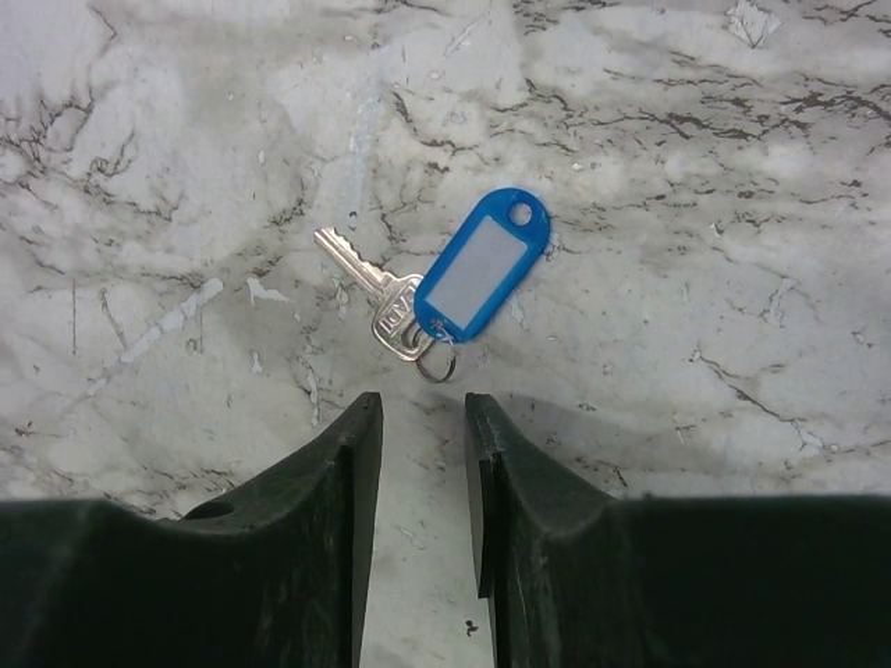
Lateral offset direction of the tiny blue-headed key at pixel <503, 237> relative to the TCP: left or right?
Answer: right
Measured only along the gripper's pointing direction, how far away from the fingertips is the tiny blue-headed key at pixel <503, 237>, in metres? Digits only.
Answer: 0.036
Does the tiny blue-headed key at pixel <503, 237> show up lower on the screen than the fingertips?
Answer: no
